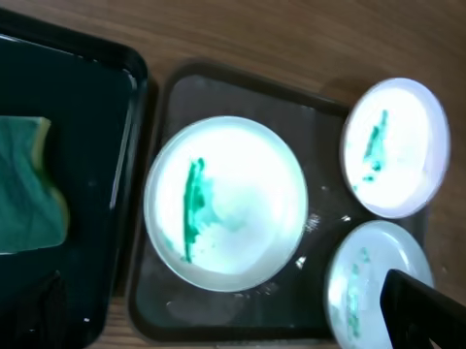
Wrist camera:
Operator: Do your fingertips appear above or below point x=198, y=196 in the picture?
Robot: In the picture, the fingertips are below point x=198, y=196.
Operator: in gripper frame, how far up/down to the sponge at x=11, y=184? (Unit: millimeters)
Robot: Go 45 millimeters down.
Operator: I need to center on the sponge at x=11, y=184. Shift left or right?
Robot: Easy: left.
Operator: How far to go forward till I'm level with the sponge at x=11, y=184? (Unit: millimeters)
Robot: The sponge at x=11, y=184: 152 millimeters.
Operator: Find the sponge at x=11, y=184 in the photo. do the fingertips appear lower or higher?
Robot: The fingertips are lower in the photo.
